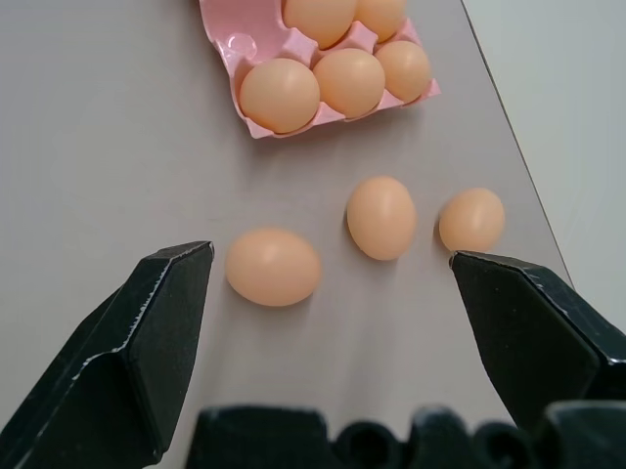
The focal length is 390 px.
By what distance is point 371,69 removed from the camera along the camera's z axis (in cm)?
21.9

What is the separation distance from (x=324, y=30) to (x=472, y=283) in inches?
7.51

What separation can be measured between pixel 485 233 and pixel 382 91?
0.343 ft

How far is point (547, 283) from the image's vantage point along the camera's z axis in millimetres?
69

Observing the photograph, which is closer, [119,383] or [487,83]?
[119,383]

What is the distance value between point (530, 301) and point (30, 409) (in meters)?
0.080

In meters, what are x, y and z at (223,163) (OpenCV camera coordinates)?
(-0.048, -0.039, 0.217)

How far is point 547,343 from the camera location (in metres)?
0.066

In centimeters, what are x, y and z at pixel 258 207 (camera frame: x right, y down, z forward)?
(-2.7, -1.5, 21.5)

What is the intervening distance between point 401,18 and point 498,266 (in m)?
0.226

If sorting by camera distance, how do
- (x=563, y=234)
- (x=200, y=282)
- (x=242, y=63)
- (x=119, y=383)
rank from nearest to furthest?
(x=119, y=383)
(x=200, y=282)
(x=242, y=63)
(x=563, y=234)

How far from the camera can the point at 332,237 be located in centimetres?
22.4

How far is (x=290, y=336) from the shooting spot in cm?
20.1

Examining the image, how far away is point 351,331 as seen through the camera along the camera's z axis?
0.695 feet

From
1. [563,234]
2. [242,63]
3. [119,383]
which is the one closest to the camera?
[119,383]

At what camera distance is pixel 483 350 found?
88 millimetres

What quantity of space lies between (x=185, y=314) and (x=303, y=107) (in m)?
0.151

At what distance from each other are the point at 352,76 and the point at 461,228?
0.363 feet

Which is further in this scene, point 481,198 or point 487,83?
point 487,83

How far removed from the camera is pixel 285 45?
219mm

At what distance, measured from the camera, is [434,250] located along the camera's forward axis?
24.8 cm

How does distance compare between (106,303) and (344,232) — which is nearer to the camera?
(106,303)

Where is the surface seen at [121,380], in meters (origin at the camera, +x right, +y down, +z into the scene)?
(-0.028, 0.022, 0.058)
